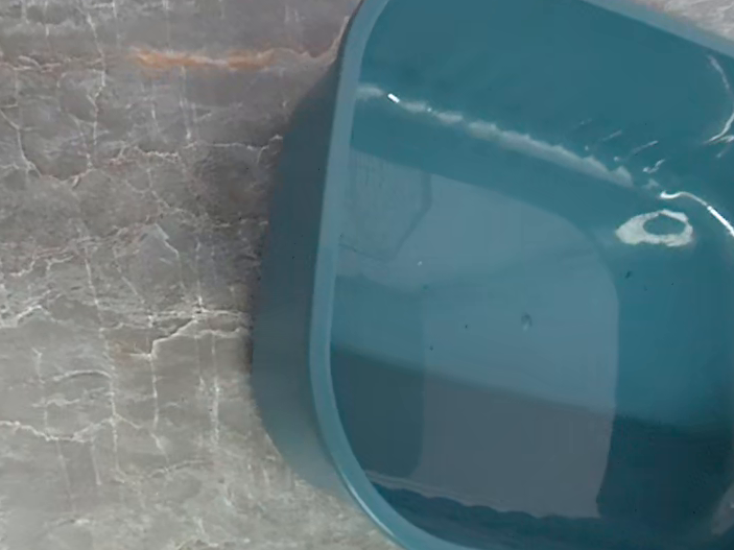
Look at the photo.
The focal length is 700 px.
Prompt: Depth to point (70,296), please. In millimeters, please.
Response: 211 mm

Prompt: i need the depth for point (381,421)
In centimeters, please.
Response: 26.5 cm

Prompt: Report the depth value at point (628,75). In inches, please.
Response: 11.6 in

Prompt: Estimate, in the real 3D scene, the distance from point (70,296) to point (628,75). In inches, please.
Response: 8.2 in

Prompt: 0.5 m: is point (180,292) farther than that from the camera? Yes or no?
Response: no

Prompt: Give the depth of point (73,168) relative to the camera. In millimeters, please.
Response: 218 mm

